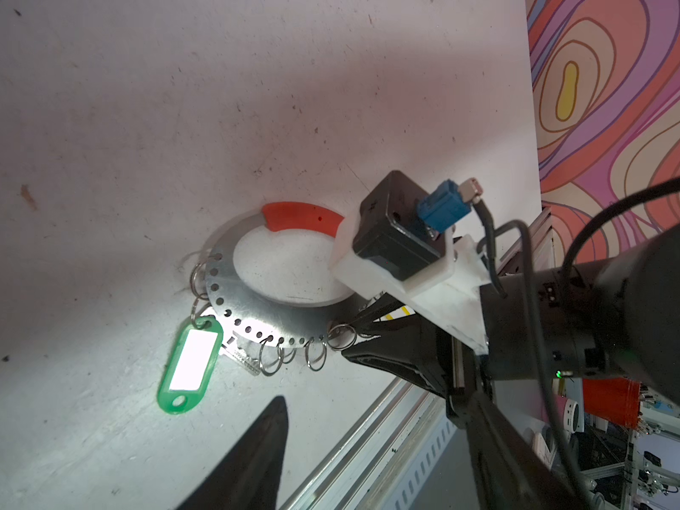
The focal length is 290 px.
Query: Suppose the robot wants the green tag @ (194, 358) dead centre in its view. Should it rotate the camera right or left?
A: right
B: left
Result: B
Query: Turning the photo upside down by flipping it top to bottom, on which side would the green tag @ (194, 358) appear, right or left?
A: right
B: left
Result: B
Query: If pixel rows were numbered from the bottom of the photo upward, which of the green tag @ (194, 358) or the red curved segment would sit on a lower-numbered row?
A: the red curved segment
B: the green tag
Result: B
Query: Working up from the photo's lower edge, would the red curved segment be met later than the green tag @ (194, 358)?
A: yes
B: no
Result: A
